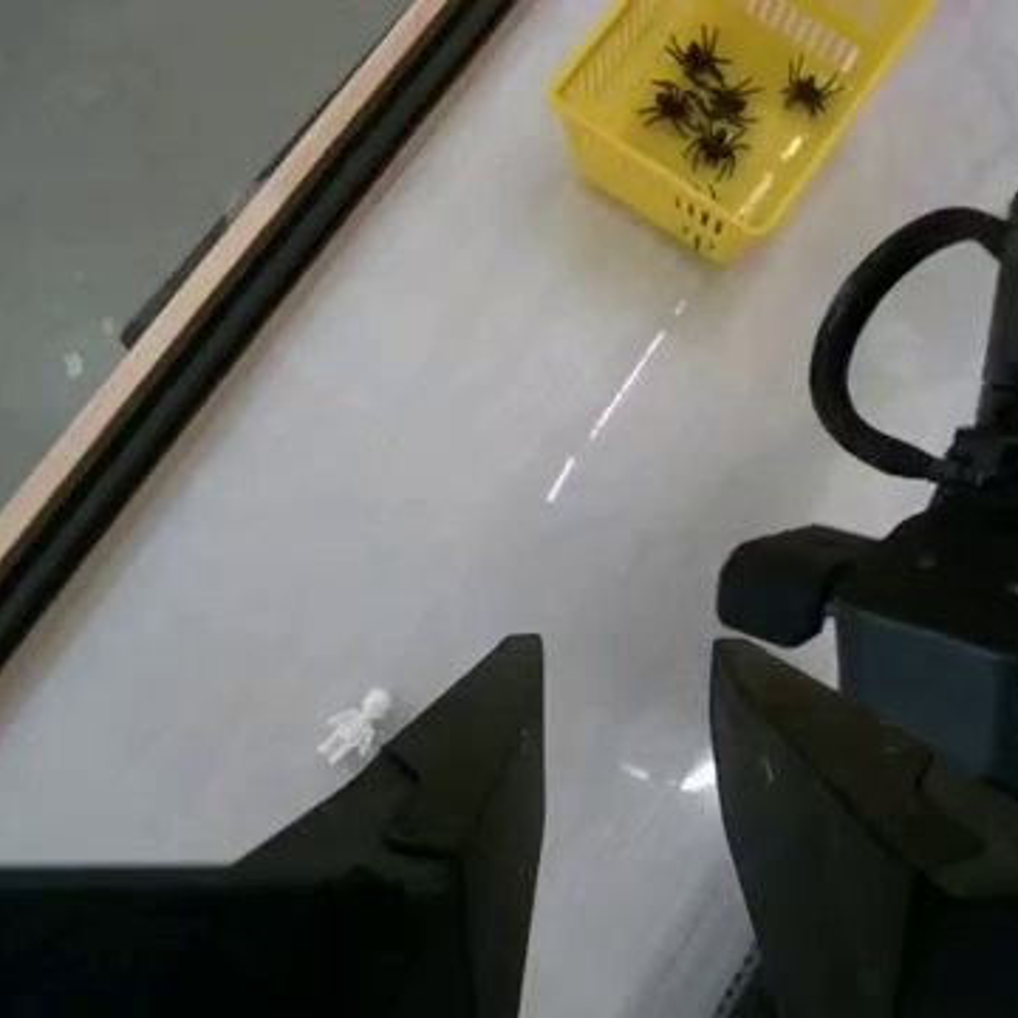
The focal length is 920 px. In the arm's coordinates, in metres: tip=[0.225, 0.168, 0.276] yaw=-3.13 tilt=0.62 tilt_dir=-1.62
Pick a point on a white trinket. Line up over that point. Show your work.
White trinket: pixel (357, 728)
Where the gripper would land: (549, 746)
Gap right in the picture ~ -0.078 m
Gap up in the picture ~ 0.007 m
Picture right, in the arm's axes = (cos(yaw), sin(yaw)) = (cos(-3.13), sin(-3.13)) = (-1.000, -0.012)
Picture up, in the arm's axes = (-sin(yaw), cos(yaw)) = (0.012, -1.000)
Move = gap right * picture right + gap up * picture up = -0.078 * (-1.000, -0.012) + 0.007 * (0.012, -1.000) = (0.078, -0.006) m
Target = tip + move = (0.225, 0.168) + (0.078, -0.006) = (0.303, 0.162) m
Length of the move = sqrt(0.078**2 + (-0.006)**2) = 0.078 m
Lined up before the move (within 0.02 m)? 0.078 >= 0.02, so no
